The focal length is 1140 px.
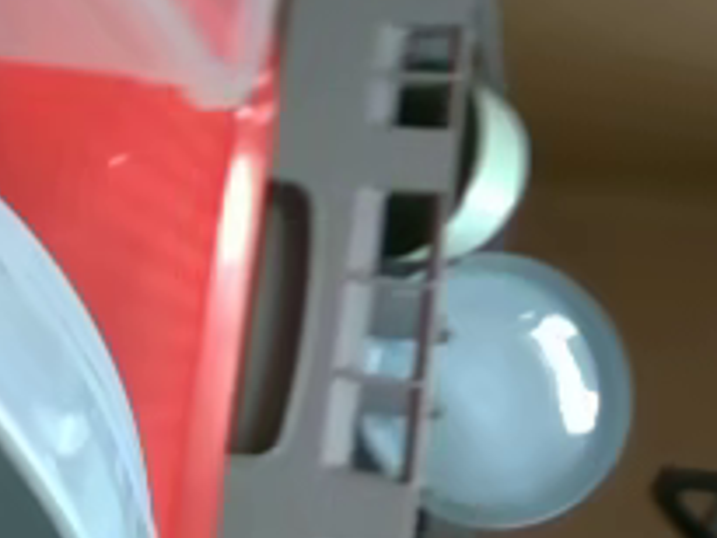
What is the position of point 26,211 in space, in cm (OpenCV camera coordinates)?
(-10.5, -1.8, 34.6)

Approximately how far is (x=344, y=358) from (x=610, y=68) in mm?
471

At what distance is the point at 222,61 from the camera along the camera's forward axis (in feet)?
0.687

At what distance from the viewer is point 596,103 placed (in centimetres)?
102.9

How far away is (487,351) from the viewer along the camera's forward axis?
0.818m

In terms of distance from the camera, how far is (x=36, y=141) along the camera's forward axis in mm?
347

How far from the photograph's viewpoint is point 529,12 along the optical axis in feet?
2.903

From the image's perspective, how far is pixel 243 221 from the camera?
0.552m

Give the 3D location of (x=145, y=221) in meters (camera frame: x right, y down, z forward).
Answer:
(-0.086, -0.019, 0.447)

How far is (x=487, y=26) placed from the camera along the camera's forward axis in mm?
753

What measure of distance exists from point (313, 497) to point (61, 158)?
0.274m

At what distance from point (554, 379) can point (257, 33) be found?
0.633m

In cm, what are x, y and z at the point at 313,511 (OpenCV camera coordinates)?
(-2.5, 12.3, 58.1)

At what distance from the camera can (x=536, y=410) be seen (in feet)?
2.670

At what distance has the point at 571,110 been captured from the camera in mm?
1051

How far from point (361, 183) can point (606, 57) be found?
398mm
